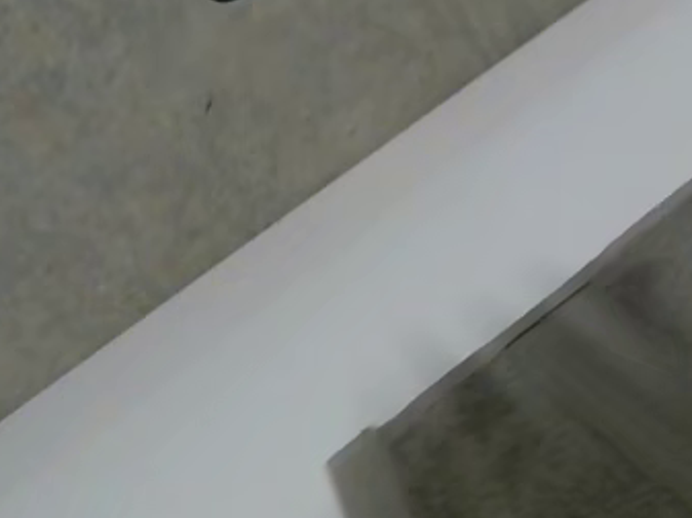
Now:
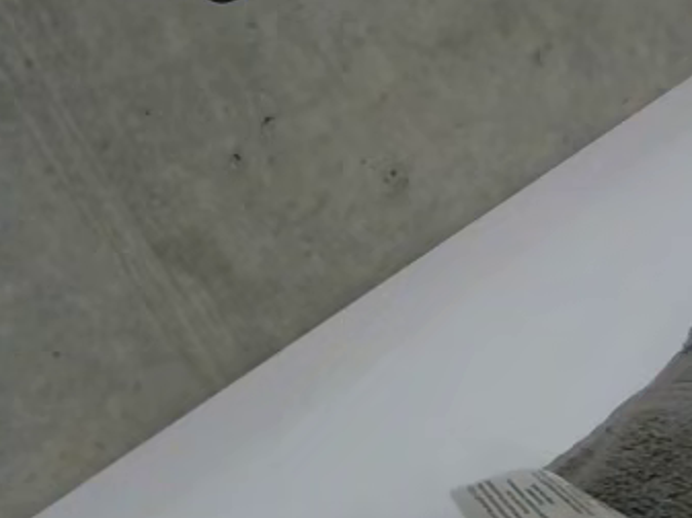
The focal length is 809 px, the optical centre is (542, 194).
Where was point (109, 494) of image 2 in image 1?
[424, 140]
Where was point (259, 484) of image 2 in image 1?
[573, 115]
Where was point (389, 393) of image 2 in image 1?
[684, 38]
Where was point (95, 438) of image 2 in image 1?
[399, 100]
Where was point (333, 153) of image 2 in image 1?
out of view
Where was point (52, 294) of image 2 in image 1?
out of view
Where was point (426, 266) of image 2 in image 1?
out of view
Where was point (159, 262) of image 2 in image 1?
out of view
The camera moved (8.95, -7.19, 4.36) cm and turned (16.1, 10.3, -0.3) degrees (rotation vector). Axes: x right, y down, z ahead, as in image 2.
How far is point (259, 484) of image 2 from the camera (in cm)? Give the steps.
Match in image 1: (573, 115)
Lens distortion: small
With the camera's turn undone = (573, 115) rotated by (-16.1, -10.3, 0.3) degrees = (425, 345)
Parallax in x = 425 − 259 = 166 px
Pixels from centre = 425 − 542 = -117 px
Depth = (focal length × move right − pixels from centre × move ahead) / parallax = (809 × 8.95 − (-117) × 4.36) / 166 = (7240.55 − (-510.12)) / 166 = 7750.67 / 166 = 46.7 cm
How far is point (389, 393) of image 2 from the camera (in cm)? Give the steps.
Match in image 1: (684, 38)
Lens distortion: small
With the camera's turn undone = (684, 38) rotated by (-16.1, -10.3, 0.3) degrees = (535, 269)
Parallax in x = 535 − 389 = 146 px
Pixels from centre = 535 − 542 = -7 px
Depth = (focal length × move right − pixels from centre × move ahead) / parallax = (809 × 8.95 − (-7) × 4.36) / 146 = (7240.55 − (-30.52)) / 146 = 7271.07 / 146 = 49.8 cm
